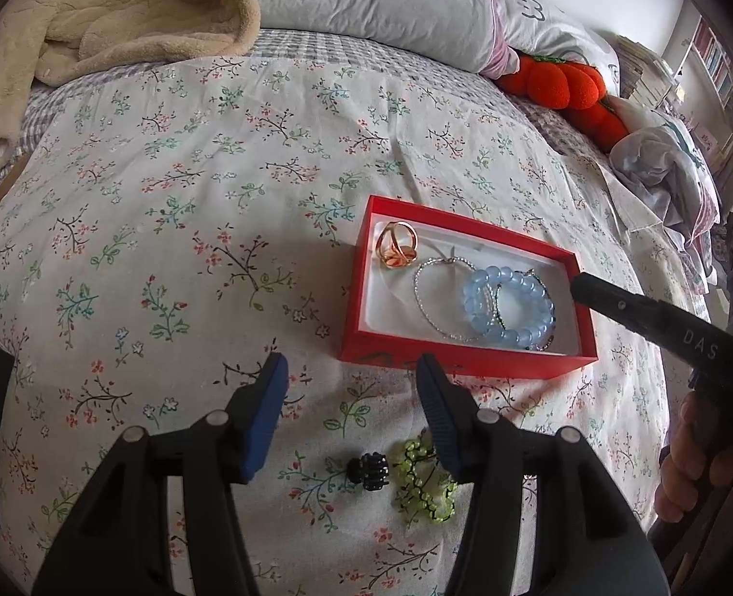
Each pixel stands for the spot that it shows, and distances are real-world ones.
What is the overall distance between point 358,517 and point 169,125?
1.418 feet

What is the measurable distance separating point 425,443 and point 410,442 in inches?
0.43

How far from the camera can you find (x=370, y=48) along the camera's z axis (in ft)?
1.415

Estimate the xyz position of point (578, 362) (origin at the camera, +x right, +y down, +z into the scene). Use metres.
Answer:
(0.148, 0.046, 0.166)

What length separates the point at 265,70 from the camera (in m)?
0.276

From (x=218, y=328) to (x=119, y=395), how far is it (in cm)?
8.2

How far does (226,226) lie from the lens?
0.203m

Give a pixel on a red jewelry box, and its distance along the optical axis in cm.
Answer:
[357, 291], 15.5 cm

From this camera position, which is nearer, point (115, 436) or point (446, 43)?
point (115, 436)

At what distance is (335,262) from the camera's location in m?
0.216

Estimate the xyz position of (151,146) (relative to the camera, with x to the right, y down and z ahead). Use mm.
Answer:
(-234, -166, 232)

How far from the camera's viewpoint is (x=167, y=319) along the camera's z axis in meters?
0.162

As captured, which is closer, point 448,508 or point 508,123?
point 448,508

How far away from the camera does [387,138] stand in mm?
320

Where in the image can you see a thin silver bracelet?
(428, 298)

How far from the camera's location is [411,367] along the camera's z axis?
0.611 feet

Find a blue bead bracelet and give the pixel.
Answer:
(508,305)

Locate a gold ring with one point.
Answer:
(398, 250)

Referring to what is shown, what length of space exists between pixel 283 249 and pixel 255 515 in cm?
17.8

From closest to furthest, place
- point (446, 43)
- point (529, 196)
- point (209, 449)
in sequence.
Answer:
point (209, 449) → point (529, 196) → point (446, 43)

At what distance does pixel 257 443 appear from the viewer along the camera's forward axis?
0.236 ft
